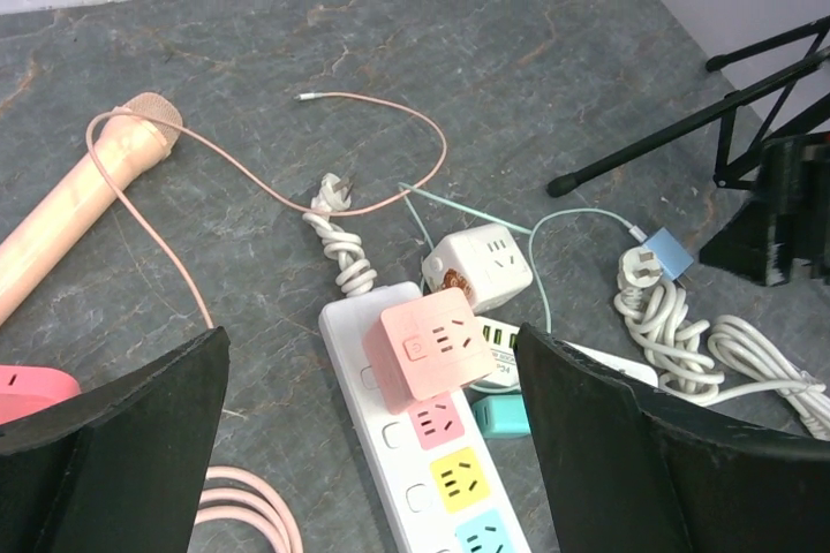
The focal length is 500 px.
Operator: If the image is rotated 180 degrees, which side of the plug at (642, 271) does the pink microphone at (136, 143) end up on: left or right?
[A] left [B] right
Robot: B
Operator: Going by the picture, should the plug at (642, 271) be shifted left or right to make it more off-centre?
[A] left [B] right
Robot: B
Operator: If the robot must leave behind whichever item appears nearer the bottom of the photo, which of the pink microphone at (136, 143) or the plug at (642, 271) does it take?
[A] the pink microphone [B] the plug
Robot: A
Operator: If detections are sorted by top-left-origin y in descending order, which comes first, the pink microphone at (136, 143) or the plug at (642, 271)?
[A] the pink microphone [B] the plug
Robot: B
